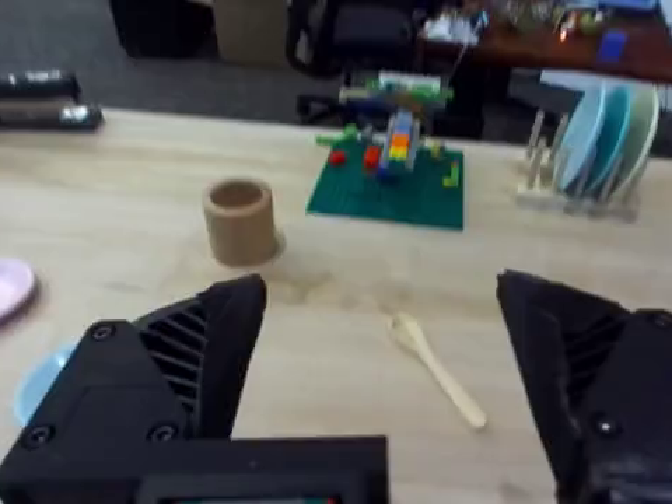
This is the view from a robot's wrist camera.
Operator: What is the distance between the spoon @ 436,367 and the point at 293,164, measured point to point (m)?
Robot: 0.32
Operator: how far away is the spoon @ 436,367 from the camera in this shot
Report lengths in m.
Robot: 0.37
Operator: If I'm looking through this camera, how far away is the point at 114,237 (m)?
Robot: 0.50
